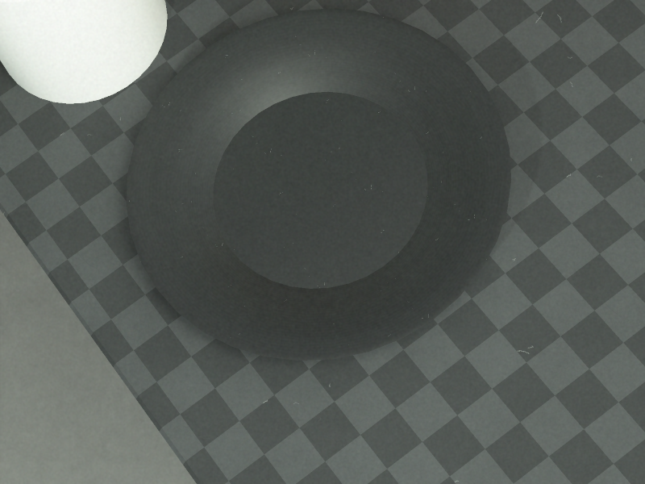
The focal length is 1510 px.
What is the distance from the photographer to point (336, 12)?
75.0 cm

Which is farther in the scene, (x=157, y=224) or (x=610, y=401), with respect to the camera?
(x=157, y=224)

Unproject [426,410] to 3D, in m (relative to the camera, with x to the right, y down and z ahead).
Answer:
(0.047, 0.076, 0.682)

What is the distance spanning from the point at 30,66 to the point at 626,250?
29.9 centimetres

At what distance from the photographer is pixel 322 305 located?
2.295 feet

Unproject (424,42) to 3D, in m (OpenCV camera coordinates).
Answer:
(0.050, -0.097, 0.737)

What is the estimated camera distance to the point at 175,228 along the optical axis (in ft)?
2.37

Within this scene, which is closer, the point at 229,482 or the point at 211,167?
the point at 229,482

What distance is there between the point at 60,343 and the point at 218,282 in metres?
0.91

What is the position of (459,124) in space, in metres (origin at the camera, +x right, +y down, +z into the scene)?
(0.065, -0.056, 0.723)

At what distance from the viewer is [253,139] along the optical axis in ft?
2.44

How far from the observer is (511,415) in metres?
0.68

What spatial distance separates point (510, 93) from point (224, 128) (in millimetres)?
141

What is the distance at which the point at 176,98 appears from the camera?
74.4cm

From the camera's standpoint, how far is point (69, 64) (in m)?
0.73

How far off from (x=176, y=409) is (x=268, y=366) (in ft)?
0.15

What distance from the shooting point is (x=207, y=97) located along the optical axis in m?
0.75

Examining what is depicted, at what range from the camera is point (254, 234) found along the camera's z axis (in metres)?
0.72

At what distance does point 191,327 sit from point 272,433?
0.216 ft

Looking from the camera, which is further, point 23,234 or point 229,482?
point 23,234

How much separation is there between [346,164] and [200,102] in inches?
3.12
